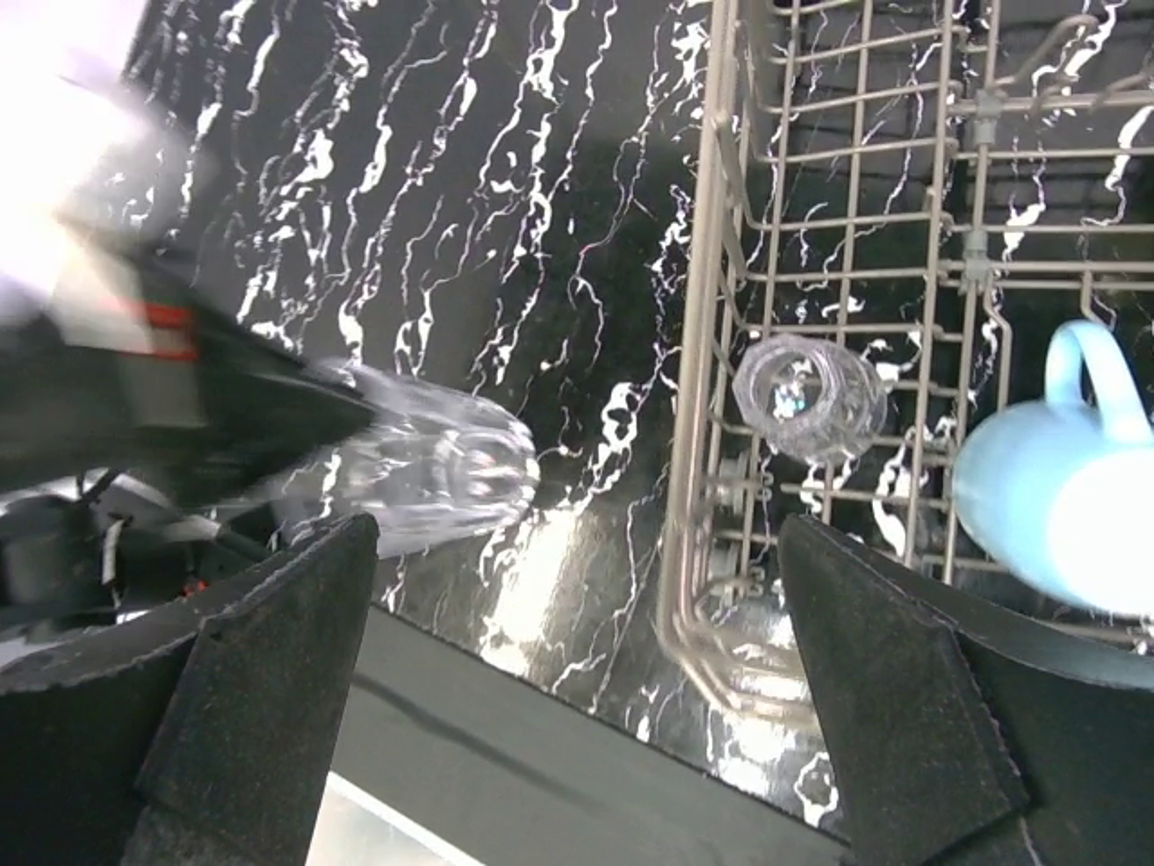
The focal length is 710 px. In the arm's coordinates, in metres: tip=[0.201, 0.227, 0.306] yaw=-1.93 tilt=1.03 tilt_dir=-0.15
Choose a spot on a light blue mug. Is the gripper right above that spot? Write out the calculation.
Light blue mug: at (1052, 486)
Where the gripper would land: (739, 531)
Gap right in the picture ≈ 0.129 m
Gap up in the picture ≈ 0.015 m
Picture right, in the arm's axes = (cos(yaw), sin(yaw)) = (cos(-1.93), sin(-1.93)) = (-0.352, -0.936)
Picture up, in the arm's axes = (-sin(yaw), cos(yaw)) = (0.936, -0.352)
Move = gap right · picture right + gap up · picture up = 0.129 · (-0.352, -0.936) + 0.015 · (0.936, -0.352) = (-0.031, -0.126) m
Target = tip + move = (0.201, 0.227) + (-0.031, -0.126) = (0.170, 0.101) m
Length of the move = √((-0.031)² + (-0.126)²) = 0.130 m
Lined up (within 0.02 m)? 0.130 ≥ 0.02, so no
